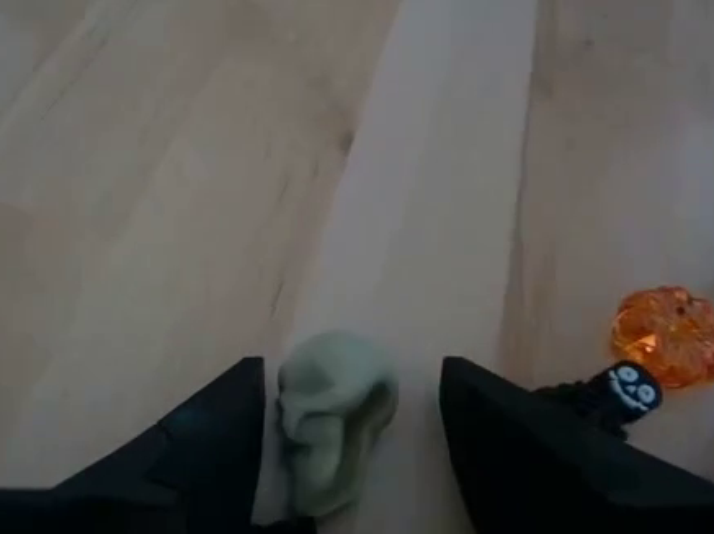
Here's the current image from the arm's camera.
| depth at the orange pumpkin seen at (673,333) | 10.8 centimetres |
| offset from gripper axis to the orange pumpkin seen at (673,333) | right 6.7 centimetres, then up 1.0 centimetres |
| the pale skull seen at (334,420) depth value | 9.7 centimetres |
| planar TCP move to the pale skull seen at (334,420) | left 0.4 centimetres, then down 0.0 centimetres |
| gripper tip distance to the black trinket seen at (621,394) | 5.1 centimetres |
